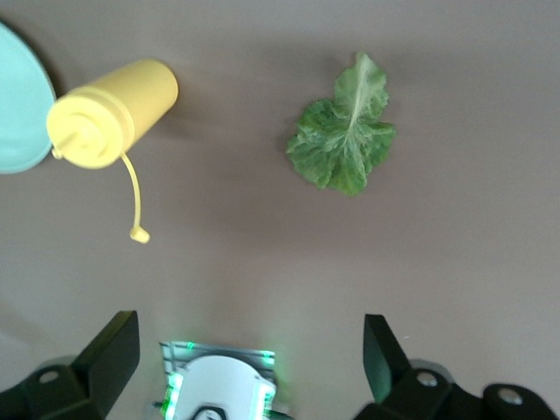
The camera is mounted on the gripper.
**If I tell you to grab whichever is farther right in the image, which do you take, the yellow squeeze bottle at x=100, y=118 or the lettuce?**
The lettuce.

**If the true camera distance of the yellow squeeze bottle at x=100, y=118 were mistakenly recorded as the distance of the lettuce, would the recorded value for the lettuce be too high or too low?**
Too low.

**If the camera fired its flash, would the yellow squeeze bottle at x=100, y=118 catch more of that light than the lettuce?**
Yes.

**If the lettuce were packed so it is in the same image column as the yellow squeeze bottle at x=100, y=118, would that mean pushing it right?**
No.

